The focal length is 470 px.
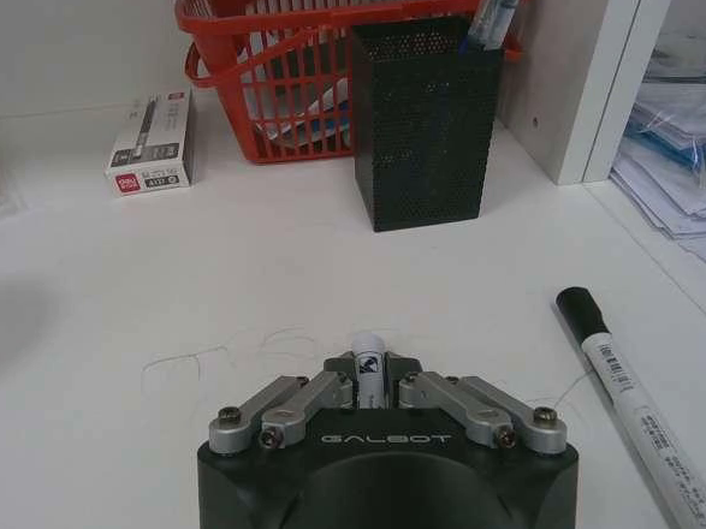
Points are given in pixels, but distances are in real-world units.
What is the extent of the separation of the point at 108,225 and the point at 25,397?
5.48 inches

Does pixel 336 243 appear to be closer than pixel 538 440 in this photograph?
No

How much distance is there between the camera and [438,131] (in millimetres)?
265

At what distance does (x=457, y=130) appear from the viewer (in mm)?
266

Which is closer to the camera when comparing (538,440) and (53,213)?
(538,440)

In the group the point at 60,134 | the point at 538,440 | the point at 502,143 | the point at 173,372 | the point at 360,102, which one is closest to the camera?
the point at 538,440

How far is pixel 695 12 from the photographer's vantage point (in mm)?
507

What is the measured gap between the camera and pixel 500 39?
0.792 ft

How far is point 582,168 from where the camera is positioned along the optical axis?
1.084 feet

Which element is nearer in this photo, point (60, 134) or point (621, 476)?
point (621, 476)

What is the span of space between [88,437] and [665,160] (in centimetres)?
38.1

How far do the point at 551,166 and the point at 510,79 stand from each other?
0.308 ft

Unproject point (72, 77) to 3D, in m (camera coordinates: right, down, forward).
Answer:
(-0.281, -0.188, 0.461)

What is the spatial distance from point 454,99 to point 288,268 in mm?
135

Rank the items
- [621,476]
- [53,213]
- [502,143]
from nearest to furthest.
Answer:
[621,476], [53,213], [502,143]

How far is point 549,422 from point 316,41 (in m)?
0.264

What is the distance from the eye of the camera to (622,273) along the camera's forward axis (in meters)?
0.269

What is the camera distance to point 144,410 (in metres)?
0.216

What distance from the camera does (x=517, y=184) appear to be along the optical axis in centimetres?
34.1

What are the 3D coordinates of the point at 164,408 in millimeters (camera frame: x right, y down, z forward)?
(-87, 66, 216)

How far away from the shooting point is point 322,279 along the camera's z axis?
27.6cm

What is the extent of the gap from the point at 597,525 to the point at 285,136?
302mm

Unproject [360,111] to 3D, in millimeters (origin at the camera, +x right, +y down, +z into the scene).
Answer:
(4, -95, 289)
